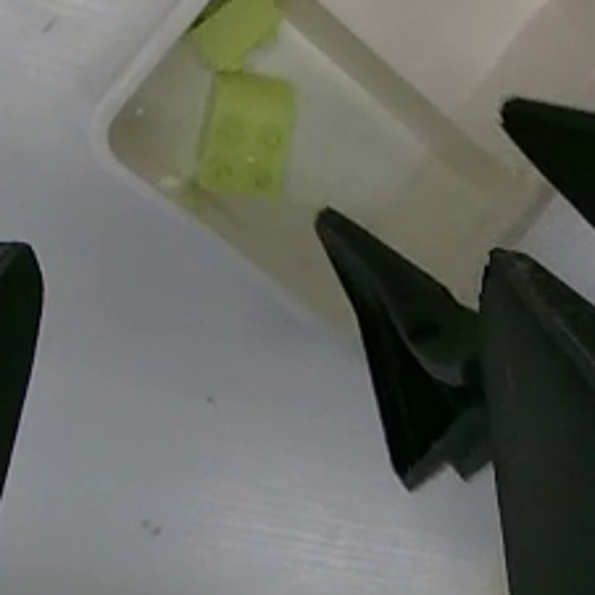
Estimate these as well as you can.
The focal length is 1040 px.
true width of the lime green brick at pixel <251, 111> - 1.3 inches
the lime green brick at pixel <251, 111> camera distance - 15.7 inches
